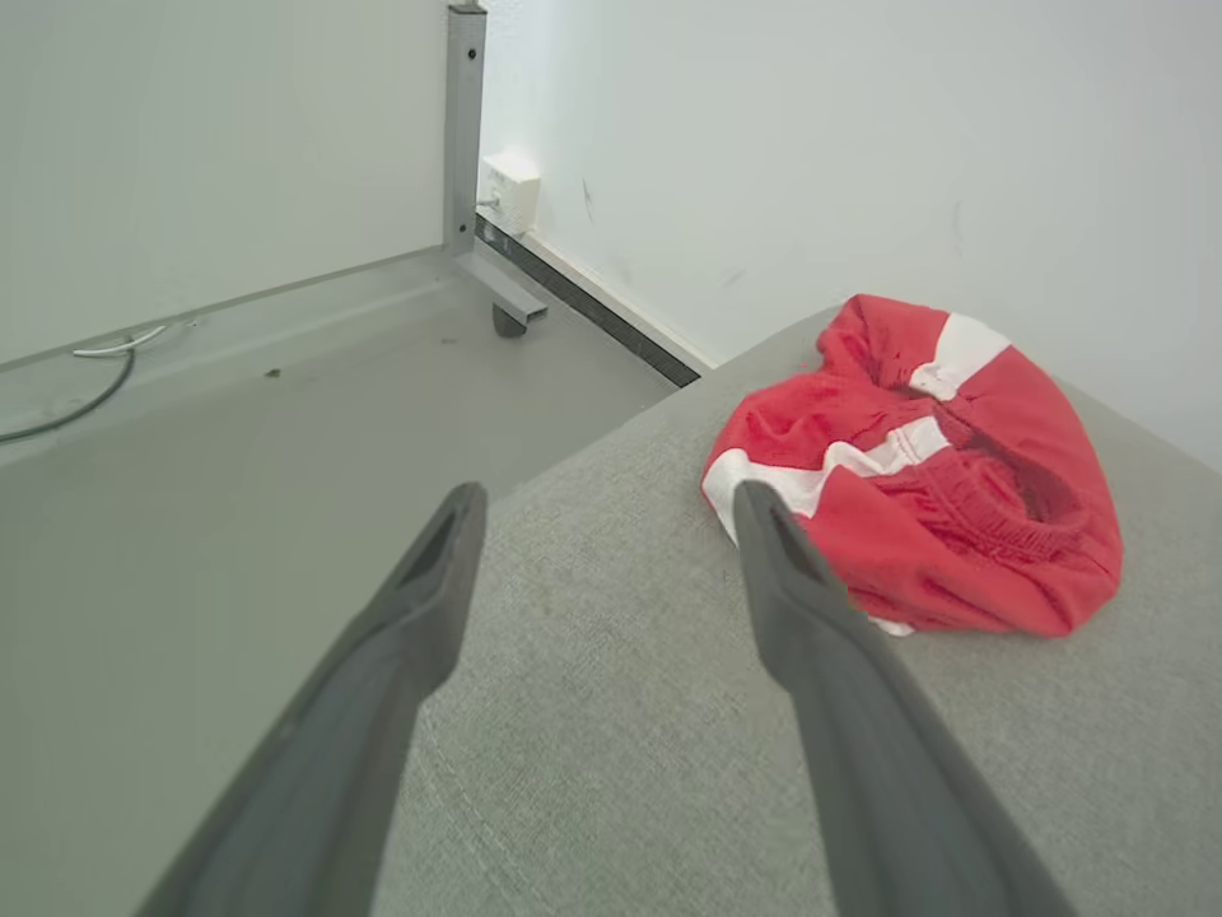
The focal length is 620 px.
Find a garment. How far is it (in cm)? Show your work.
Position in the image: (917, 447)
Opposite edges: (779, 384), (1118, 585)
Apparent size = √((1118 − 779)² + (585 − 384)²) = 394 px
Physical size ≈ 17.1 cm
Depth = focal length × physical size / apparent size = 620 × 17.1 / 394 = 26.9 cm
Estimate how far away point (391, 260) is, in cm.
81.1
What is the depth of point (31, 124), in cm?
47.9
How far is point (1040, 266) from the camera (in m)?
0.548
